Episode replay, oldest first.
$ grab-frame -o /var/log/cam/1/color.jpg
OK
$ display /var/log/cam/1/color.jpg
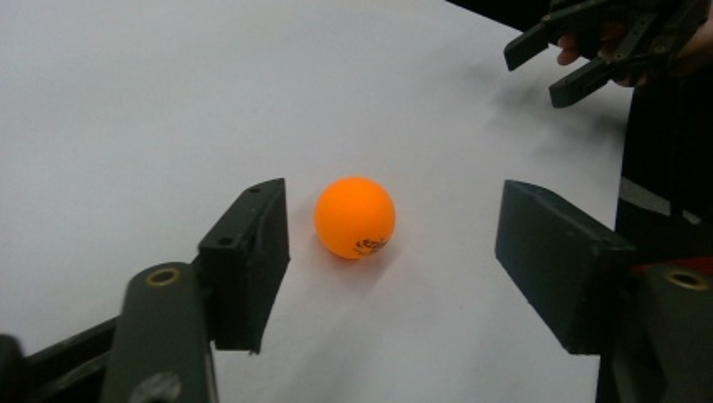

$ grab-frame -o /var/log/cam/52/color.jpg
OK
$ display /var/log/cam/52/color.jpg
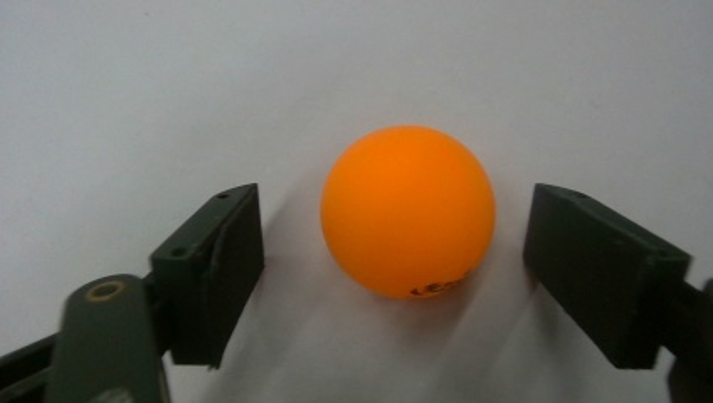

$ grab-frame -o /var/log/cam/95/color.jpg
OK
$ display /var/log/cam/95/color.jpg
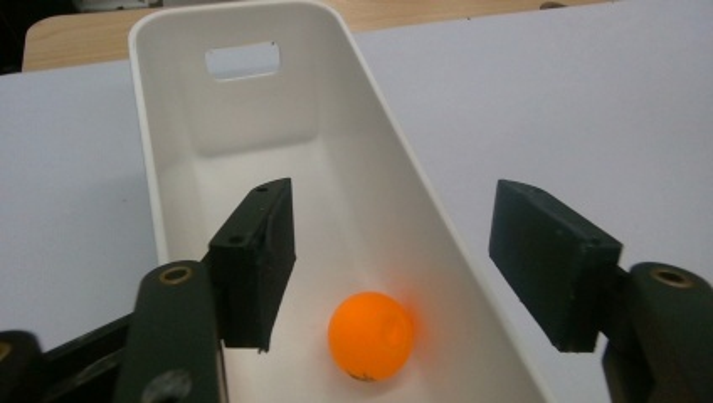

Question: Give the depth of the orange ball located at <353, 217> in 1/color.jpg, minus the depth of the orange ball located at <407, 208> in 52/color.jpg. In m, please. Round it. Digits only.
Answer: 0.09

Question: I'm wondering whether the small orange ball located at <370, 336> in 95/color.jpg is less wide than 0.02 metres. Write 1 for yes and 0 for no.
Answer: 0

